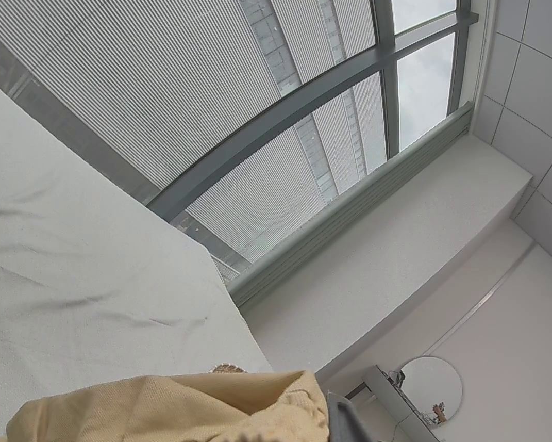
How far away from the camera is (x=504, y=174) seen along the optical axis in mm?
1895

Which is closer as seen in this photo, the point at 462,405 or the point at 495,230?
the point at 462,405

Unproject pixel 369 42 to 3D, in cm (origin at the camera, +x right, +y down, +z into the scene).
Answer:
(52.5, -110.2, 141.8)

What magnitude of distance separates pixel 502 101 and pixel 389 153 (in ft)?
3.619

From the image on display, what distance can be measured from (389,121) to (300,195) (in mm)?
882

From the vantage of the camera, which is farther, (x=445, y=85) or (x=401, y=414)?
(x=445, y=85)

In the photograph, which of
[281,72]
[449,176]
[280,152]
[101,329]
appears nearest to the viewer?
[101,329]

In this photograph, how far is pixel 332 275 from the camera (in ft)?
6.517

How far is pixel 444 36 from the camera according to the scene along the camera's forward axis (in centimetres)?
142.7

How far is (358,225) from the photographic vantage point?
2117 mm

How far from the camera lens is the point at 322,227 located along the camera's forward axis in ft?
6.379

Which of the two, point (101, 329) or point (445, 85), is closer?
point (101, 329)

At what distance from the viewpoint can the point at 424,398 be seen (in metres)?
1.840

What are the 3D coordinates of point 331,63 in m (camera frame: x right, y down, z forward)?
(0.293, -0.907, 1.413)

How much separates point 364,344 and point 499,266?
66.67 inches

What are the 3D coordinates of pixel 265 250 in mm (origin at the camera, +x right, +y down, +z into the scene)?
(-78, 221, 1999)

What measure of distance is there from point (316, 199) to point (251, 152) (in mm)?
741

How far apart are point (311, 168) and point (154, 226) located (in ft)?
3.385

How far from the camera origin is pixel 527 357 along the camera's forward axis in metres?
1.623

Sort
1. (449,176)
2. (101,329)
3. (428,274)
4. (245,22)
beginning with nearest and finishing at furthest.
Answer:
(101,329) < (245,22) < (428,274) < (449,176)

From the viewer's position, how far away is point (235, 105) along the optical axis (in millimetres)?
1319

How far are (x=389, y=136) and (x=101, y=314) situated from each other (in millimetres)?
2116

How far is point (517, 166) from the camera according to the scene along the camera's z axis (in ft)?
6.157
